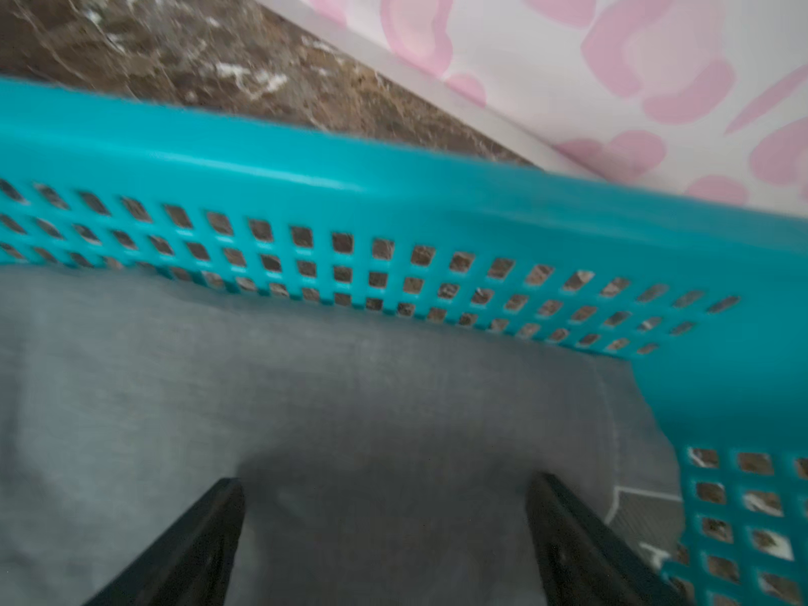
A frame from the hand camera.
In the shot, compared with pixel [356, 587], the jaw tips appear higher.
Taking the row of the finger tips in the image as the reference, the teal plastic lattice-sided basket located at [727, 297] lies above it.
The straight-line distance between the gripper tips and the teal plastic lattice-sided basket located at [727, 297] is 10.8 centimeters.
